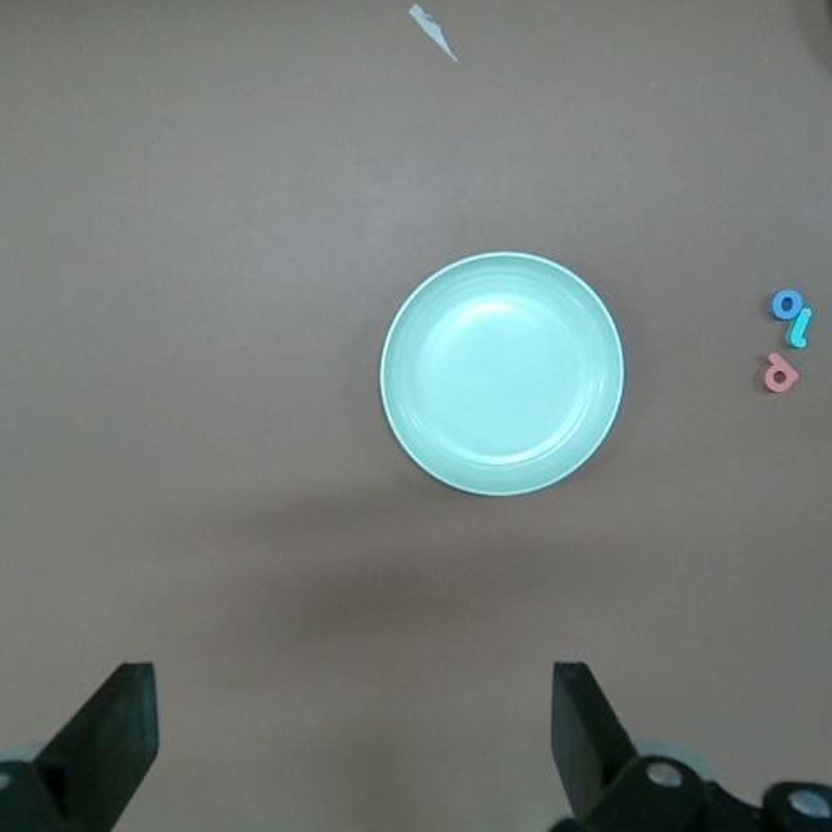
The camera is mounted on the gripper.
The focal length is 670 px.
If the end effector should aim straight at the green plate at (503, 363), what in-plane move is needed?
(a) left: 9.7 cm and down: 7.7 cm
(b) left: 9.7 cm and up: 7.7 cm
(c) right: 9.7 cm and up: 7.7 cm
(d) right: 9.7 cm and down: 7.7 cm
c

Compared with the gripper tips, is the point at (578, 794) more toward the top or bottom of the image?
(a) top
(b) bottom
b

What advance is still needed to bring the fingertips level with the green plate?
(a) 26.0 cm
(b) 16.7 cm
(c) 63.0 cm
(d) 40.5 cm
d

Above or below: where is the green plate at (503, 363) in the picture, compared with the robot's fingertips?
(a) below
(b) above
b

